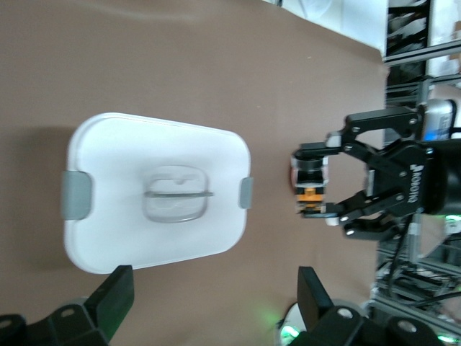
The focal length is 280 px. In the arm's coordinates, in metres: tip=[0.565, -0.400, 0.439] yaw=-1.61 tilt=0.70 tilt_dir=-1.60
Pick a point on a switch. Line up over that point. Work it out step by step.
Switch: pixel (311, 194)
Where the gripper would land: (92, 210)
Offset right in the picture ≈ 0.189 m
Offset up in the picture ≈ 0.023 m
Picture right, in the arm's axes = (cos(yaw), sin(yaw)) = (cos(-1.61), sin(-1.61)) = (-0.039, -0.999)
Picture up, in the arm's axes = (-sin(yaw), cos(yaw)) = (0.999, -0.039)
Move = offset right × picture right + offset up × picture up = 0.189 × (-0.039, -0.999) + 0.023 × (0.999, -0.039) = (0.016, -0.190) m
New position = tip + move = (0.565, -0.400) + (0.016, -0.190) = (0.581, -0.590) m
Length of the move = √(0.016² + (-0.190)²) = 0.191 m
Lined up before the move (within 0.02 m)? 0.191 ≥ 0.02, so no
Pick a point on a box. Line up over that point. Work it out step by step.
Box: pixel (114, 231)
Where the gripper would land: (92, 210)
Offset right in the picture ≈ 0.029 m
Offset up in the picture ≈ -0.036 m
Picture right, in the arm's axes = (cos(yaw), sin(yaw)) = (cos(-1.61), sin(-1.61)) = (-0.039, -0.999)
Picture up, in the arm's axes = (-sin(yaw), cos(yaw)) = (0.999, -0.039)
Move = offset right × picture right + offset up × picture up = 0.029 × (-0.039, -0.999) + (-0.036) × (0.999, -0.039) = (-0.037, -0.028) m
New position = tip + move = (0.565, -0.400) + (-0.037, -0.028) = (0.528, -0.428) m
Length of the move = √((-0.037)² + (-0.028)²) = 0.046 m
Lined up before the move (within 0.02 m)? 0.046 ≥ 0.02, so no
